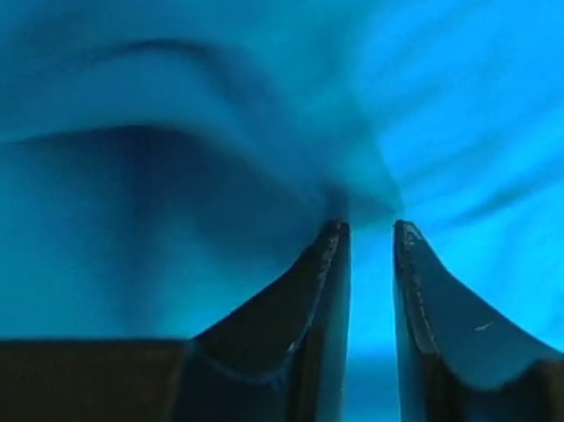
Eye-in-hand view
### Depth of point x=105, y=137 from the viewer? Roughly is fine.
Point x=105, y=137 sits about 12 cm away.

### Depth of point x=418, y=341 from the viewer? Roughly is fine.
Point x=418, y=341 sits about 8 cm away.

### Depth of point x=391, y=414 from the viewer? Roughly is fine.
Point x=391, y=414 sits about 21 cm away.

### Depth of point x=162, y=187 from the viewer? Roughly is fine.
Point x=162, y=187 sits about 13 cm away.

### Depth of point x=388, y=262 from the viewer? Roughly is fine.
Point x=388, y=262 sits about 16 cm away.

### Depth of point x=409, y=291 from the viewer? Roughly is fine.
Point x=409, y=291 sits about 10 cm away.

